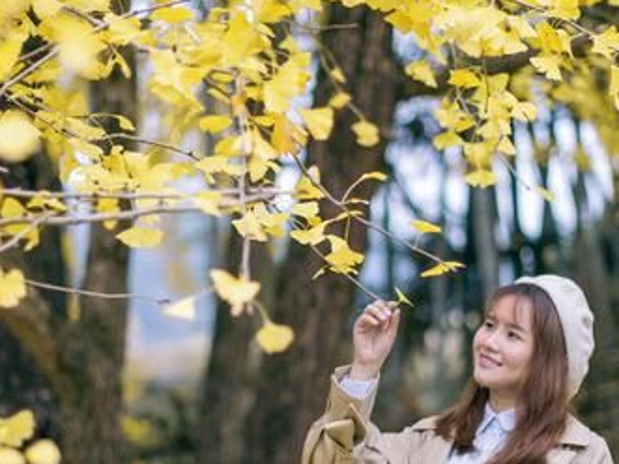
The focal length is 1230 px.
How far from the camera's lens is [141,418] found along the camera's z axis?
735cm

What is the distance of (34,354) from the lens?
431 centimetres

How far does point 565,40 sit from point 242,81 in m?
0.92

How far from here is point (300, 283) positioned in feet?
17.0

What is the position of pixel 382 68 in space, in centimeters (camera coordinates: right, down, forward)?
(28, -64, 486)

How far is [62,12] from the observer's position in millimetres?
2439

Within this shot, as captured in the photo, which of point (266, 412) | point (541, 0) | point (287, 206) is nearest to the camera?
point (287, 206)

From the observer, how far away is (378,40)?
4835mm

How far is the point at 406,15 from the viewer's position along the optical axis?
2779 mm

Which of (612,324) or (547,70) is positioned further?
(612,324)

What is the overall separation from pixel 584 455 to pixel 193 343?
2298 cm

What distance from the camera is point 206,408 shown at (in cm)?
624

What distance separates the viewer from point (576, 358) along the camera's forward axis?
2851 millimetres

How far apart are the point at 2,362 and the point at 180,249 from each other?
11802 mm

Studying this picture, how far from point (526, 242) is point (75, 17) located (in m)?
9.45

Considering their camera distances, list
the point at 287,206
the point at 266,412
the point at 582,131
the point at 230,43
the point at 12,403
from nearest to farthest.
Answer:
the point at 230,43
the point at 287,206
the point at 12,403
the point at 266,412
the point at 582,131

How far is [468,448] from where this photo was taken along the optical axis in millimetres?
2881

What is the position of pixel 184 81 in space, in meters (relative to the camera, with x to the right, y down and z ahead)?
(-0.20, -0.24, 1.95)

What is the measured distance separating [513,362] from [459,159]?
709 cm

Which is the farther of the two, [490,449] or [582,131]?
[582,131]

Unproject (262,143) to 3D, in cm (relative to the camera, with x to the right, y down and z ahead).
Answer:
(-8, -14, 200)

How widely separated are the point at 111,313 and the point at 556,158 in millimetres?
5570

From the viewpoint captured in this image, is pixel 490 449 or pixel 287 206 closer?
pixel 287 206
